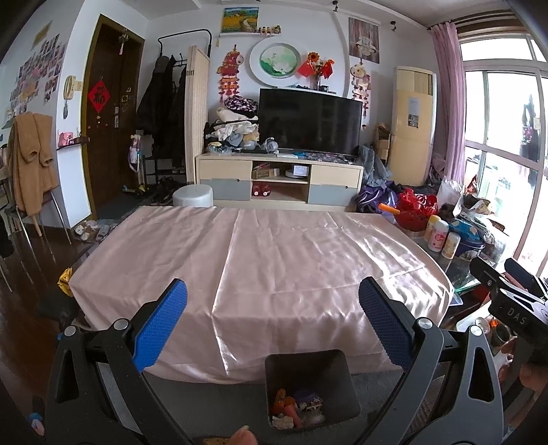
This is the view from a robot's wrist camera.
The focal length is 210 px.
distance from camera to the surface at 213,55 (m):
1.69
the surface at 434,297 vs the surface at 386,171 nearer camera:
surface at 434,297
the surface at 227,141 depth estimate (m):
1.84
distance camera to the surface at 283,55 (m):
1.74
more remote of the surface at 175,75 and the surface at 351,287:
surface at 175,75
distance from the surface at 227,141 to the surface at 213,55 (m):
1.07
est. distance the surface at 175,75 to the surface at 283,55 (m):
1.20
